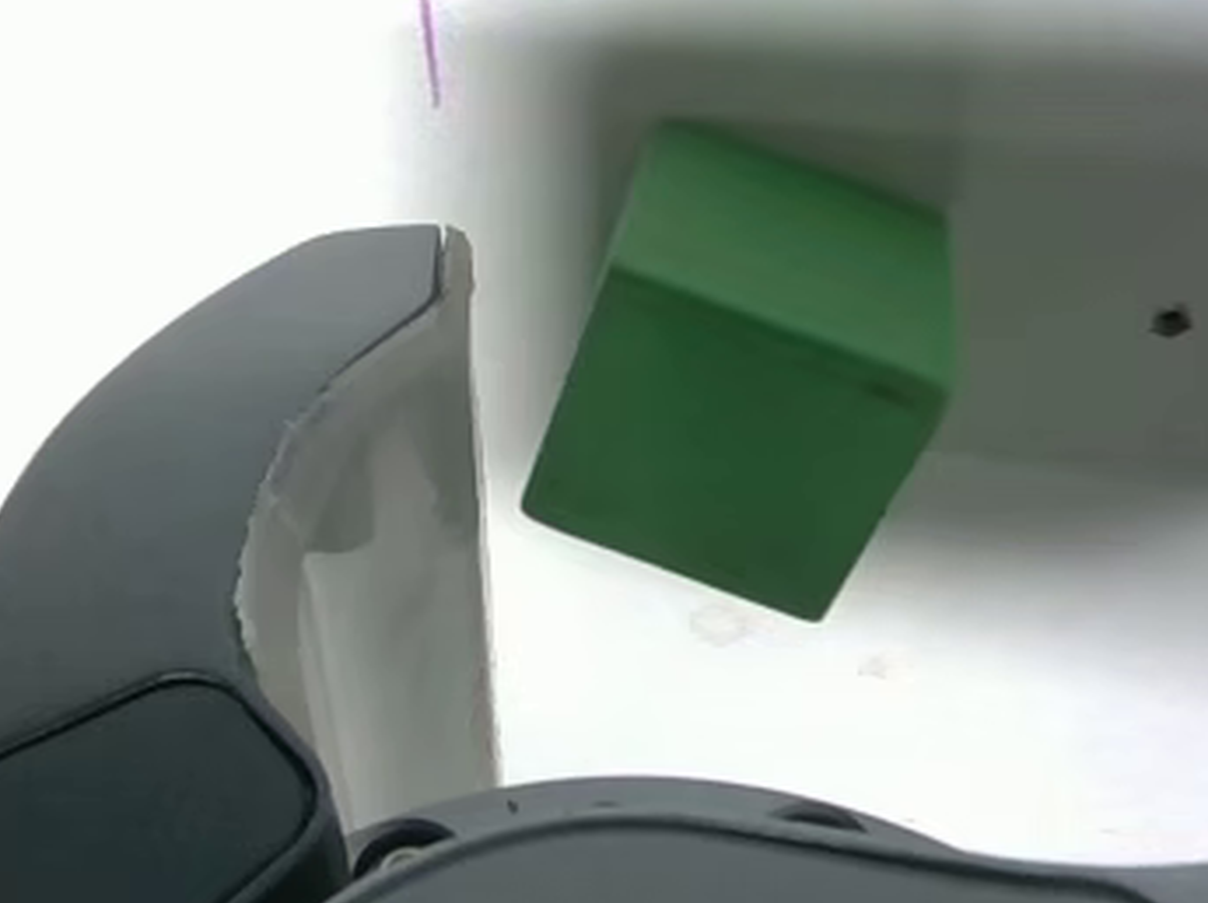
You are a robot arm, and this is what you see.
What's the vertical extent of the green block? 4.1 centimeters
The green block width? 3.9 centimeters
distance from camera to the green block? 15.1 centimeters
